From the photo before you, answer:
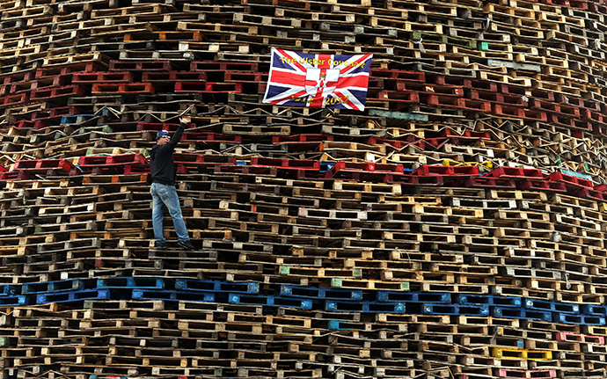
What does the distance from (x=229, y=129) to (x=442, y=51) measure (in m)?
4.53

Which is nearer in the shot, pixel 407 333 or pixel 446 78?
pixel 407 333

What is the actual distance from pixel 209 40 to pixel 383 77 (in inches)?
135

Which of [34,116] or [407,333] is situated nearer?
[407,333]

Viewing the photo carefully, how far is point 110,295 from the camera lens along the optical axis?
8.77 meters

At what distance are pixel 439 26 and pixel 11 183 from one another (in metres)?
8.64

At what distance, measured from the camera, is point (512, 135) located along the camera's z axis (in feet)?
35.0

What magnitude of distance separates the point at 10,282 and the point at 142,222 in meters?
2.55

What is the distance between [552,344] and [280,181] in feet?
17.9

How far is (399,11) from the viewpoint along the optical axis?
10.7m

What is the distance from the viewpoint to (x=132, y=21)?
34.3 feet

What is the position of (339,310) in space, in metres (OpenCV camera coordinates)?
(0.58, 1.99, 8.82)

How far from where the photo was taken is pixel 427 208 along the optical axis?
9.43 metres

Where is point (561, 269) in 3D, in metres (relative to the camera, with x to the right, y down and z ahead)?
(4.62, 1.43, 9.62)

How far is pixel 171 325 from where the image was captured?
28.6 feet

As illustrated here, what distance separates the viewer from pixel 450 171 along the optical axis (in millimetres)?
9641

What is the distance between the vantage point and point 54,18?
1092cm

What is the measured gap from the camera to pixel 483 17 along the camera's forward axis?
1127cm

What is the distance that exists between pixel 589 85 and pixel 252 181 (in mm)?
7572

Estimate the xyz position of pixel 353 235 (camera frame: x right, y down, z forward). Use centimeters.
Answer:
(84, 77, 910)
